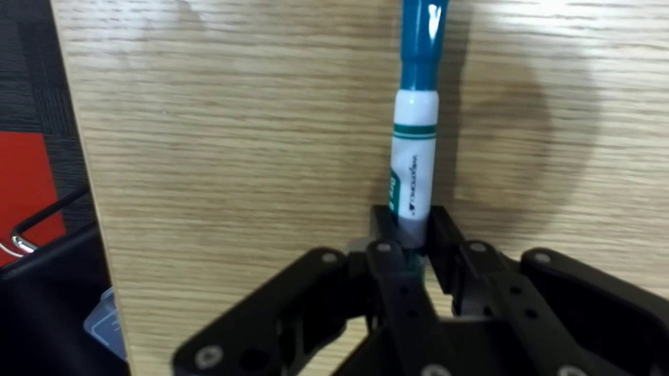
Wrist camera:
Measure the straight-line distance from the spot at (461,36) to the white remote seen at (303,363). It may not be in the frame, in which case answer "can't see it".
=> can't see it
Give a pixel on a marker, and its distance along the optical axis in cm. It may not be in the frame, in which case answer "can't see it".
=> (415,157), 14.9 cm
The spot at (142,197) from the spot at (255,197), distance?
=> ~6.1 cm.
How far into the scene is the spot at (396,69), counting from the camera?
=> ~16.7 cm.
